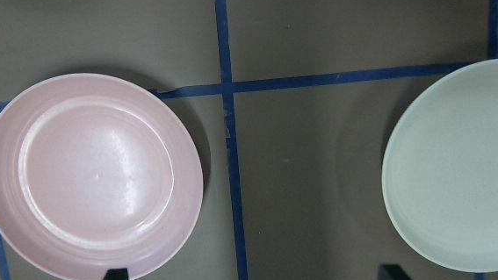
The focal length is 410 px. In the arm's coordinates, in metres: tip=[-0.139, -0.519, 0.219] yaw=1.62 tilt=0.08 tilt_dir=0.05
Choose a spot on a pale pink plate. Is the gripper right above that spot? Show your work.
Pale pink plate: at (95, 176)
Where the gripper would land: (233, 143)
Error right in the picture ≈ -0.134 m
Error up in the picture ≈ -0.027 m
Picture right, in the arm's axes = (cos(yaw), sin(yaw)) = (cos(1.62), sin(1.62)) = (-0.049, 0.999)
Picture up, in the arm's axes = (-sin(yaw), cos(yaw)) = (-0.999, -0.049)
Move = error right · picture right + error up · picture up = -0.134 · (-0.049, 0.999) + (-0.027) · (-0.999, -0.049) = (0.034, -0.133) m
Goal = tip + move = (-0.139, -0.519) + (0.034, -0.133) = (-0.105, -0.652) m
Distance to move = √(0.034² + (-0.133)²) = 0.137 m
Lined up (within 0.02 m)? 0.137 ≥ 0.02, so no
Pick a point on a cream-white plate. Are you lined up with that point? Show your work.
Cream-white plate: at (451, 167)
Where the gripper would land: (233, 143)
Error right in the picture ≈ 0.205 m
Error up in the picture ≈ -0.026 m
Picture right, in the arm's axes = (cos(yaw), sin(yaw)) = (cos(1.62), sin(1.62)) = (-0.049, 0.999)
Picture up, in the arm's axes = (-sin(yaw), cos(yaw)) = (-0.999, -0.049)
Move = error right · picture right + error up · picture up = 0.205 · (-0.049, 0.999) + (-0.026) · (-0.999, -0.049) = (0.016, 0.206) m
Goal = tip + move = (-0.139, -0.519) + (0.016, 0.206) = (-0.123, -0.313) m
Distance to move = √(0.016² + 0.206²) = 0.207 m
Lined up (within 0.02 m)? 0.207 ≥ 0.02, so no
